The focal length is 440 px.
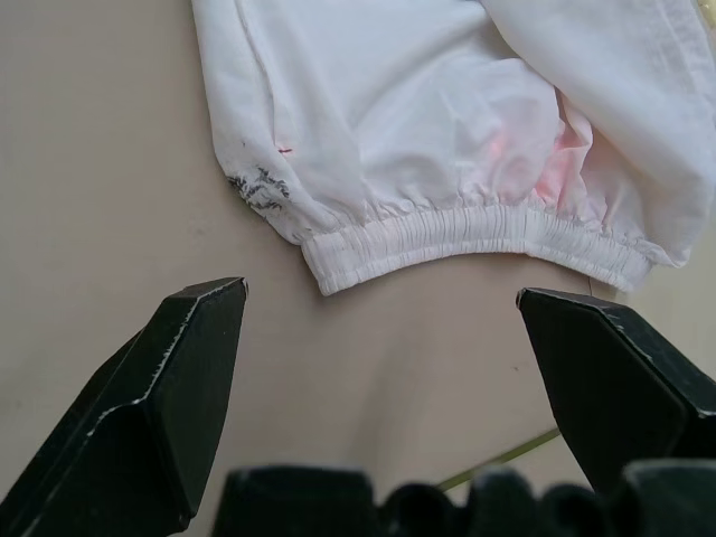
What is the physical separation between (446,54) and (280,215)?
0.494 ft

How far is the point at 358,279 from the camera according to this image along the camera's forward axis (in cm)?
20.0

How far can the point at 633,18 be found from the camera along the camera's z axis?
9.96 inches

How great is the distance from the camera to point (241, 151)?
186 mm

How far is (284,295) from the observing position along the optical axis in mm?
195

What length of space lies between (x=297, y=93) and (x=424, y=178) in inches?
2.94

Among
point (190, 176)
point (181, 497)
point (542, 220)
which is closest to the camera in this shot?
point (181, 497)

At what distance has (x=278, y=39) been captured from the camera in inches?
7.81

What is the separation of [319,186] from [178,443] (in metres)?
0.14

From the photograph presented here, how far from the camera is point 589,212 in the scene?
0.875ft

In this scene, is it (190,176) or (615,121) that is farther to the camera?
(615,121)

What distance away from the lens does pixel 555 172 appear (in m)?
0.26

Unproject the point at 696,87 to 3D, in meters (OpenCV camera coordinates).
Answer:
(0.196, -0.101, 0.250)

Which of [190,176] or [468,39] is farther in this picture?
[468,39]

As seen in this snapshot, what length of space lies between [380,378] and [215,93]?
14.7 centimetres

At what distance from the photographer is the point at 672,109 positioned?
0.25 metres

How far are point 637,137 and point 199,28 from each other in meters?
0.24

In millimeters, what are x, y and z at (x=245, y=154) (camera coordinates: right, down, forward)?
(-45, -46, 187)

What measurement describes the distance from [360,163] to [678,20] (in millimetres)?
208

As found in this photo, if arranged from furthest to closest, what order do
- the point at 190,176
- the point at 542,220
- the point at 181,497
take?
1. the point at 542,220
2. the point at 190,176
3. the point at 181,497

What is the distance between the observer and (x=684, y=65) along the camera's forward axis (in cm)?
25.0

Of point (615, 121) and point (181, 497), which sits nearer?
point (181, 497)

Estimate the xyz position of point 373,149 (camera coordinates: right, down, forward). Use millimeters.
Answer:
(10, -57, 218)
